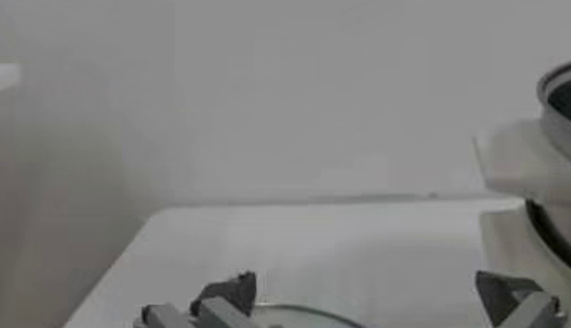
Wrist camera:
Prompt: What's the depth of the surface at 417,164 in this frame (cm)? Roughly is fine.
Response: ~67 centimeters.

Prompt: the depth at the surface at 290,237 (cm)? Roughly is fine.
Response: ~63 centimeters.

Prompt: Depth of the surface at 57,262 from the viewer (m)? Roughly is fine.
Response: ~0.80 meters.

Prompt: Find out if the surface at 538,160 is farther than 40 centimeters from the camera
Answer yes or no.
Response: No.

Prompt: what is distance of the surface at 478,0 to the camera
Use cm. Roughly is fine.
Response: ~58 centimeters.

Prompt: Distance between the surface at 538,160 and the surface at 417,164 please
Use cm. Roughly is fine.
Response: ~40 centimeters.

